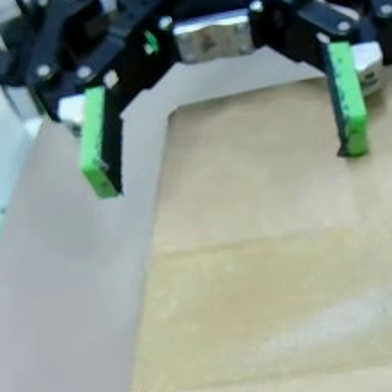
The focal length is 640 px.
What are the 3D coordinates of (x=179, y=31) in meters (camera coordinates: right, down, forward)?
(-0.008, -0.066, 0.256)

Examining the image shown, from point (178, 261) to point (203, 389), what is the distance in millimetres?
57

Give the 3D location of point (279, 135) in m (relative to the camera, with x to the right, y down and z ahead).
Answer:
(0.032, -0.023, 0.248)

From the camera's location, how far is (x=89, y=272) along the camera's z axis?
0.388 m

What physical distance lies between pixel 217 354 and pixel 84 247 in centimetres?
24.3

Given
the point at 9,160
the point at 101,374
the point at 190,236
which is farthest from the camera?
the point at 9,160

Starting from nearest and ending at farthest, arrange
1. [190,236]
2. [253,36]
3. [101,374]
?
[190,236] → [253,36] → [101,374]

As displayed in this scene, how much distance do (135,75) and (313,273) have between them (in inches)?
4.76

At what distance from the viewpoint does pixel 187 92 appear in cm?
50.7

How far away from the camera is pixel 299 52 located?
0.256 m

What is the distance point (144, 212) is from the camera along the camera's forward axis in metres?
0.413

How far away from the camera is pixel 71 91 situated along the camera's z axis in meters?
0.250

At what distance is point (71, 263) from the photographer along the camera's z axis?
1.308 feet

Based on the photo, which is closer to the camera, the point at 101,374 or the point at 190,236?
the point at 190,236

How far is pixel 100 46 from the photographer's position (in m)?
0.252

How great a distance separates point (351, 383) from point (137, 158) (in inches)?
12.75

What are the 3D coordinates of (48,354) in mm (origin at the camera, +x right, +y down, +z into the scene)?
(-84, 85, 349)

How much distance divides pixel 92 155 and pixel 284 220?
0.071 metres

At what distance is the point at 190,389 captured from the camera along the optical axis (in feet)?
0.575

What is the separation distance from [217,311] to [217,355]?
0.059ft

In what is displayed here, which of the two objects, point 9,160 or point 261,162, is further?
point 9,160

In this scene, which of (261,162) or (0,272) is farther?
(0,272)

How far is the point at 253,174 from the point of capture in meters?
0.236
